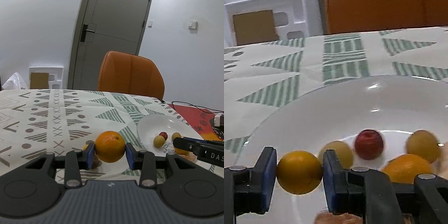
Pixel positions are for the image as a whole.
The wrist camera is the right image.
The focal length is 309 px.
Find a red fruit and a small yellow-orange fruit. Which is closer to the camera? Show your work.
Red fruit: at (369, 144), depth ≈ 22.9 cm
Small yellow-orange fruit: at (299, 172), depth ≈ 12.1 cm
Compare the depths: 12.1 < 22.9
Answer: small yellow-orange fruit
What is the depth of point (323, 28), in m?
1.729
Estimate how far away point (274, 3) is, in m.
1.686
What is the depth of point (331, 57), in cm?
41.2
